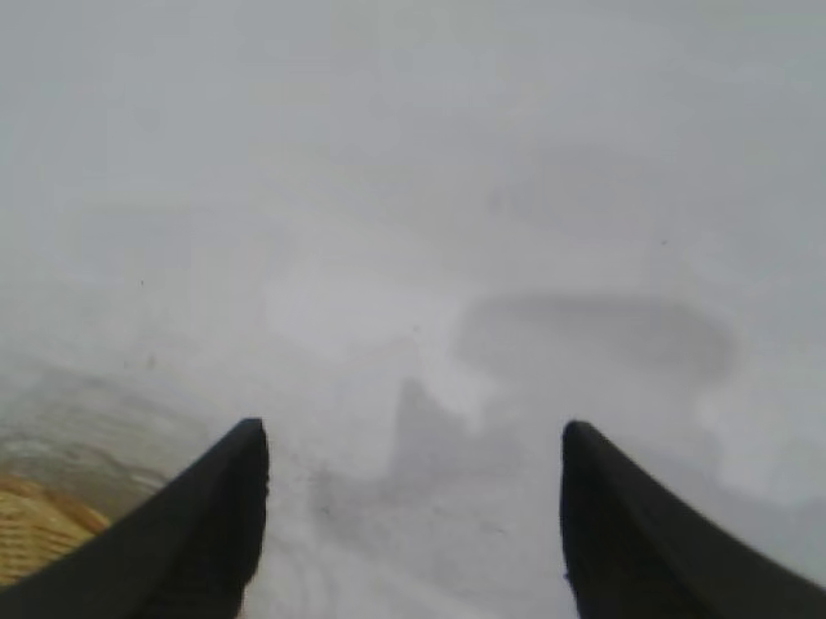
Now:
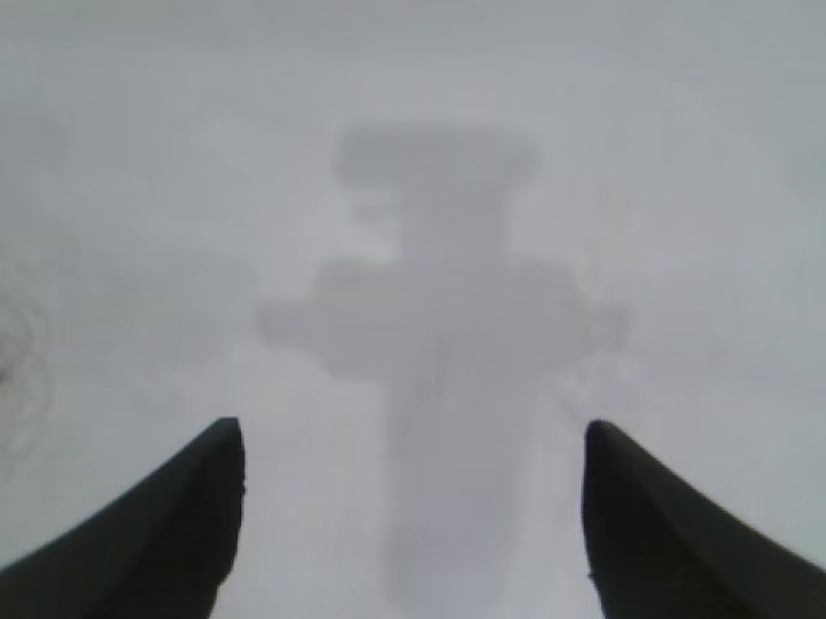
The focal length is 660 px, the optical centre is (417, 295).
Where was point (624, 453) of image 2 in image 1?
on the gripper
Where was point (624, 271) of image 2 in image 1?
out of view
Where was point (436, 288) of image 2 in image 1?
out of view
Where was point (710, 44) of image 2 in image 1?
out of view
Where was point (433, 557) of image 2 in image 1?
out of view
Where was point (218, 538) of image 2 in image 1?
on the gripper
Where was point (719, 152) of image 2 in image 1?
out of view
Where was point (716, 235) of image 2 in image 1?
out of view
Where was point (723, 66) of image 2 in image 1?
out of view
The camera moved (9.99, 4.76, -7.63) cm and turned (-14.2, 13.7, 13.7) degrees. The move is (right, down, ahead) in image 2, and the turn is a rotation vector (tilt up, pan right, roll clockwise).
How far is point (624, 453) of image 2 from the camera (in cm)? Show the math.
In image 1: it moves with the camera, so can't triangulate
Estimated depth ≈ 10.7 cm
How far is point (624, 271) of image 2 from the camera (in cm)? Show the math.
In image 1: out of view, so can't triangulate
Estimated depth ≈ 33.3 cm
